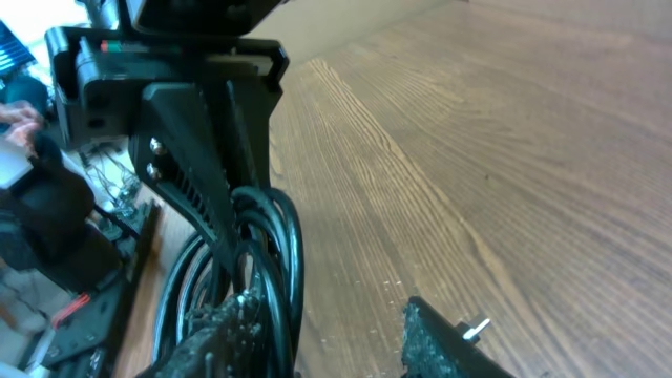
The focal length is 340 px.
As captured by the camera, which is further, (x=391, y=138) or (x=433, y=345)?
(x=391, y=138)

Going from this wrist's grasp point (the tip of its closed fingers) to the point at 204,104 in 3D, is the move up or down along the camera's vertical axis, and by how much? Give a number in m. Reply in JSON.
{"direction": "up", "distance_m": 0.069}

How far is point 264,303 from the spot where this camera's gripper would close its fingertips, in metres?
0.02

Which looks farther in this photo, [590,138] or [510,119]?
[510,119]

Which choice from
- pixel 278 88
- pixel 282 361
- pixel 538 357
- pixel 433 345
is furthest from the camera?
pixel 538 357

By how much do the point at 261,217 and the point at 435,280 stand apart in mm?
208

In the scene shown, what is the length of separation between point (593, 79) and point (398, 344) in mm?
421

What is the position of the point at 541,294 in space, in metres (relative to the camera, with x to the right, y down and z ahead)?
(0.156, 0.080, 0.254)

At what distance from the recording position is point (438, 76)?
1.888ft

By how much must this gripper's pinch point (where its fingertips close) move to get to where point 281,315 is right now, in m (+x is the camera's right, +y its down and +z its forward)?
(-0.015, 0.002, 0.004)

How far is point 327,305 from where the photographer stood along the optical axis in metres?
0.31

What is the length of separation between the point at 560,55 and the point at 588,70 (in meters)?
0.07

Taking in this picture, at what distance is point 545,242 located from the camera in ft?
0.93

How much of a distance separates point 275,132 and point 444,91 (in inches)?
11.51

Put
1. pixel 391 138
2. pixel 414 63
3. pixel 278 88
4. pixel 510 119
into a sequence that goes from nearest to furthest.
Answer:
pixel 278 88
pixel 510 119
pixel 391 138
pixel 414 63

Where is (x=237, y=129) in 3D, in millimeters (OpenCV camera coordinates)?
(-42, -25, 148)

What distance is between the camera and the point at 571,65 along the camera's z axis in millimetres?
471

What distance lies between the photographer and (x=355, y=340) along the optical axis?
0.27 meters

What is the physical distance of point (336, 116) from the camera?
584 mm

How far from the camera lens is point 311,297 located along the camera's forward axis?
1.044 ft

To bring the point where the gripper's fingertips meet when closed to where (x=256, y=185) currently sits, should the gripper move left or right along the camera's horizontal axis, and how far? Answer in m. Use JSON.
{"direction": "left", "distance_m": 0.033}

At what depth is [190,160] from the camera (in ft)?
0.43

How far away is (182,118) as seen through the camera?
0.13 metres

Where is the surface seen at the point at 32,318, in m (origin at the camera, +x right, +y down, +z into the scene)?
(-1.529, 0.666, 1.715)

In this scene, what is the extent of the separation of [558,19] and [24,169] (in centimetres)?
78.9

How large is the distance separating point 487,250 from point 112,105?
11.38 inches

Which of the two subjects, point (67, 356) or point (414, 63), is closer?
point (67, 356)
